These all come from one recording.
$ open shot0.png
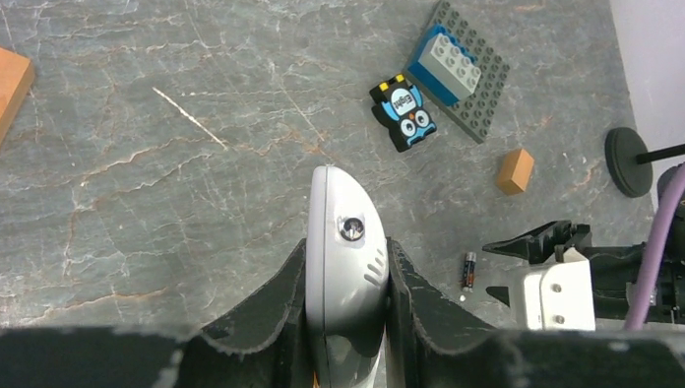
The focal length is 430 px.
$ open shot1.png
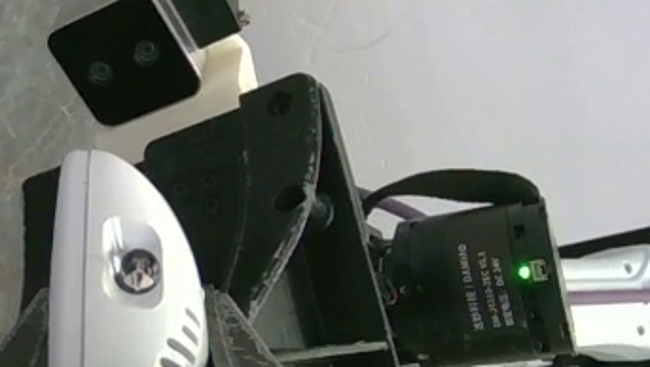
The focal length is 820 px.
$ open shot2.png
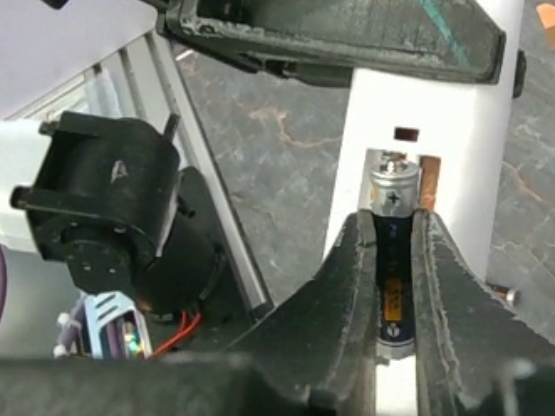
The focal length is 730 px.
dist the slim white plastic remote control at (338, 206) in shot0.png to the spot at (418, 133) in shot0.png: 33.2 cm
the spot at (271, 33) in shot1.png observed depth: 80.0 cm
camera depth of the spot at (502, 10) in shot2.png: 18.1 cm
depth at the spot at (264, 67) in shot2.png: 23.3 cm
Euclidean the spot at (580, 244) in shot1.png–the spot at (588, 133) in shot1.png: 29.3 cm
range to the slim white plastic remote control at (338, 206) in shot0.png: 10.7 cm
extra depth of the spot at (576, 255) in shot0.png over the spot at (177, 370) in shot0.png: 25.2 cm
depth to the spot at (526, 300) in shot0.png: 26.4 cm
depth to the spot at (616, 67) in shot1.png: 78.8 cm
